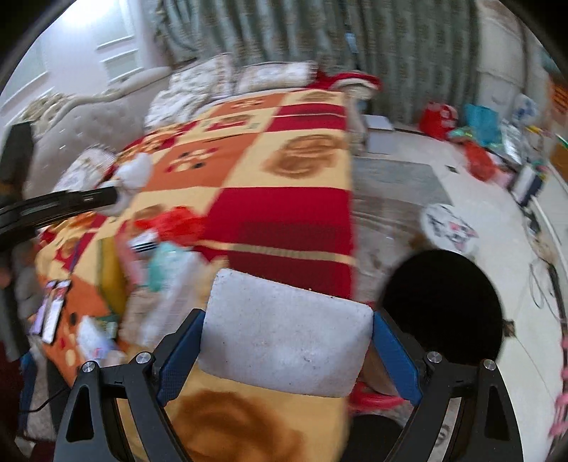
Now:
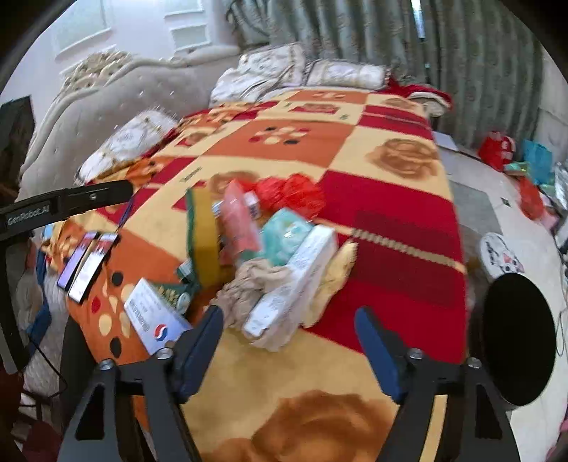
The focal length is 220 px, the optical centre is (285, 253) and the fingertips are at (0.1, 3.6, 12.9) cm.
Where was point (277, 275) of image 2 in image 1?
[152, 300]
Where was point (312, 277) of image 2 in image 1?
[184, 296]
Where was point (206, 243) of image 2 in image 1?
[112, 282]
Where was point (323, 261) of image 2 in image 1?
[192, 281]
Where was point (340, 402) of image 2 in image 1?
[222, 399]
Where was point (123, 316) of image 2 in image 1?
[79, 348]
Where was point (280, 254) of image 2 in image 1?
[160, 281]
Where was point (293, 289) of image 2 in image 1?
[165, 309]
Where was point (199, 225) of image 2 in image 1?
[106, 268]
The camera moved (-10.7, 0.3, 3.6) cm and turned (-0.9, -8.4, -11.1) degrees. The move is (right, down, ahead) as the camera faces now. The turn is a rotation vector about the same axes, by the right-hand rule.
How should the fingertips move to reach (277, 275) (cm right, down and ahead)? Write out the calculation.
In image 1: (152, 300)
Lens distortion: too large to triangulate
Depth by eye: about 17.3 cm
Right of the camera = (x - centre x) * depth / focal length = (277 - 285) * 17.3 / 220 = -0.6 cm
Down from the camera = (y - centre y) * depth / focal length = (275 - 253) * 17.3 / 220 = 1.7 cm
From the fingertips = (right, down, depth) - fingertips = (-0.6, 1.7, 17.3) - (0.1, 3.6, 12.9) = (-0.7, -1.9, 4.4) cm
Between the fingers? no
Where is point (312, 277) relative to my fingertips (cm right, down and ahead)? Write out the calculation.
In image 1: (184, 296)
Lens distortion: too large to triangulate
Depth by eye: about 19.8 cm
Right of the camera = (x - centre x) * depth / focal length = (312 - 285) * 19.8 / 220 = 2.4 cm
Down from the camera = (y - centre y) * depth / focal length = (277 - 253) * 19.8 / 220 = 2.2 cm
From the fingertips = (right, down, depth) - fingertips = (2.4, 2.2, 19.8) - (0.1, 3.6, 12.9) = (2.3, -1.4, 6.9) cm
Between the fingers? no
